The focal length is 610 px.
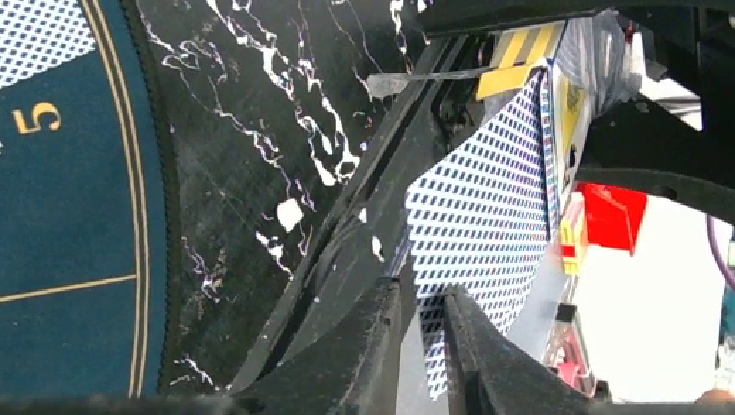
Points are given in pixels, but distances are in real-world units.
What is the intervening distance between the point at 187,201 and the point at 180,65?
0.065 meters

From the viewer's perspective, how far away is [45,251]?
0.251 meters

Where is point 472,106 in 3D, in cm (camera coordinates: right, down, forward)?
(9.9, -9.4, 56.6)

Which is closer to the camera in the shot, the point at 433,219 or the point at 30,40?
the point at 433,219

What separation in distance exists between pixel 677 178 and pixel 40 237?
244 millimetres

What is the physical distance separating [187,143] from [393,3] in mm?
218

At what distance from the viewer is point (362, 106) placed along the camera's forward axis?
0.434 metres

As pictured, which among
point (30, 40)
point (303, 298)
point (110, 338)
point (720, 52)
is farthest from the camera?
point (303, 298)

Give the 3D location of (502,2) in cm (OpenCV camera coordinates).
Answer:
(4.5, -6.8, 19.9)

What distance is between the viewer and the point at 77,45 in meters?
0.253

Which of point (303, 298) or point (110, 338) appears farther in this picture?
point (303, 298)

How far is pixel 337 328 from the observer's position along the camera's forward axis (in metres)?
0.108

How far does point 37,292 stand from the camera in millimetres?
249

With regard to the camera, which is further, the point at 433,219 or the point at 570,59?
the point at 570,59

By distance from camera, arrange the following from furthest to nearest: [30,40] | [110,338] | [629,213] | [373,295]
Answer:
[629,213]
[110,338]
[30,40]
[373,295]

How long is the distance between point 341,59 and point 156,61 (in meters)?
0.145

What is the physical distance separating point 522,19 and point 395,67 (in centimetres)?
27.2

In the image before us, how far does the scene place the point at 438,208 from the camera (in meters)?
0.140

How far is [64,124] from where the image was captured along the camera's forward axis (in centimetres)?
25.3

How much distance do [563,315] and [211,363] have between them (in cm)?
68.2

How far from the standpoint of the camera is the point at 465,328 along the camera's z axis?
0.106m

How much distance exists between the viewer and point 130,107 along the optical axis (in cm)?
27.6

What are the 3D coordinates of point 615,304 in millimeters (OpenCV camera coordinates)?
(468, 182, 1108)
